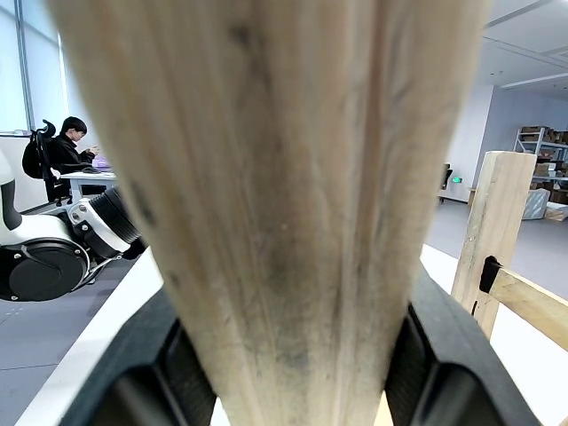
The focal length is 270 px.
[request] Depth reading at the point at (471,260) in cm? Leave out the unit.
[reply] 23.0
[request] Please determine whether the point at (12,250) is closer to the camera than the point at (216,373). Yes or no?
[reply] no
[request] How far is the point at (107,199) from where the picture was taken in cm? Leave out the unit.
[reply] 27.3
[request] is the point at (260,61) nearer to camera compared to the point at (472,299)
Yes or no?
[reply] yes
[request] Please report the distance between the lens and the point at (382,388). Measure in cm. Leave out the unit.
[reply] 6.9
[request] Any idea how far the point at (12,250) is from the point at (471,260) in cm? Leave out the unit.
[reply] 39.3
